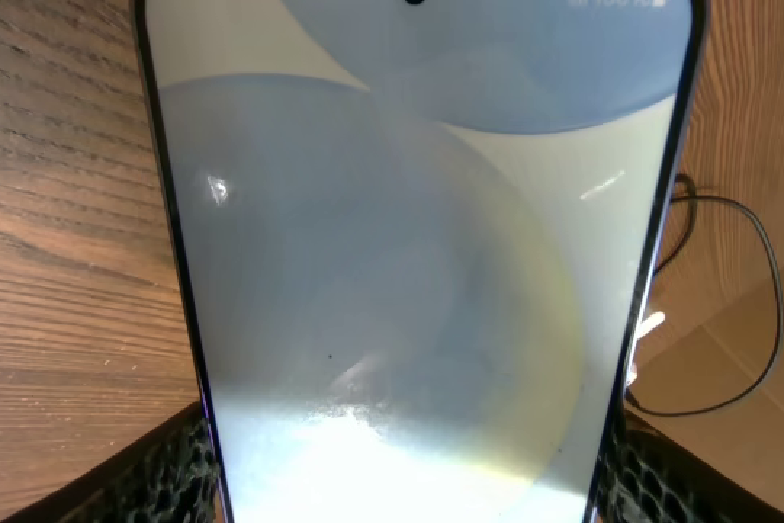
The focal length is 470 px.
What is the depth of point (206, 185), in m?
0.066
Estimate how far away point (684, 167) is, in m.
0.318
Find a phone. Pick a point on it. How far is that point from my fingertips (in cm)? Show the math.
Where the fingertips would meet: at (413, 429), depth ≈ 9.5 cm
Phone: at (418, 147), depth ≈ 6.4 cm
Ahead = object depth - fingertip depth = 6.4 - 9.5 = -3.1 cm
Right of the fingertips ≈ 0.1 cm
Down from the fingertips ≈ -4.9 cm
Total distance = √(ahead² + right² + down²) = √((-3.1)² + 0.1² + (-4.9)²) = 5.8 cm
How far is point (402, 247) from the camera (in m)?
0.070
